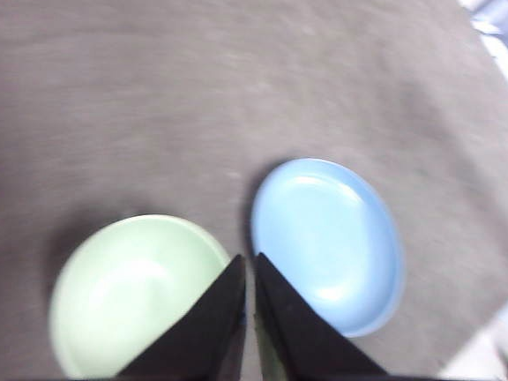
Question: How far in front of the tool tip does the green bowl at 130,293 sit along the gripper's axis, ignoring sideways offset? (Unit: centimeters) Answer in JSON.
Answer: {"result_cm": 18.3}

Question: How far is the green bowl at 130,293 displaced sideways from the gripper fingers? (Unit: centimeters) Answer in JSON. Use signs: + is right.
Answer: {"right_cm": -10.5}

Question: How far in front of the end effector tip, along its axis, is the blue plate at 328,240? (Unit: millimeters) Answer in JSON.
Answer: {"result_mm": 304}

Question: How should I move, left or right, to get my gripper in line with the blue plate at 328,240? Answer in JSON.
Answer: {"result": "right"}

